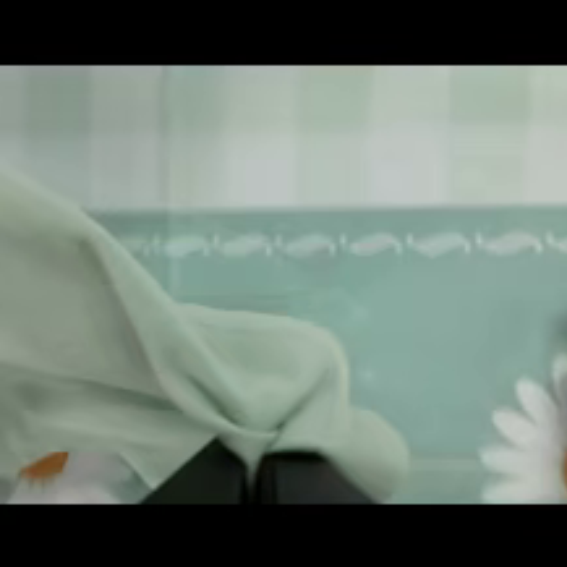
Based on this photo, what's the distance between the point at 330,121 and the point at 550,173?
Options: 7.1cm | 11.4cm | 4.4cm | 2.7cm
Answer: 11.4cm
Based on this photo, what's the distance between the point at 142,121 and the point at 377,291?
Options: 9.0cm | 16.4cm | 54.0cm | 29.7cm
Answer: 16.4cm
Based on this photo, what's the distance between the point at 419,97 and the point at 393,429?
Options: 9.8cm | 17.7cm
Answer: 17.7cm
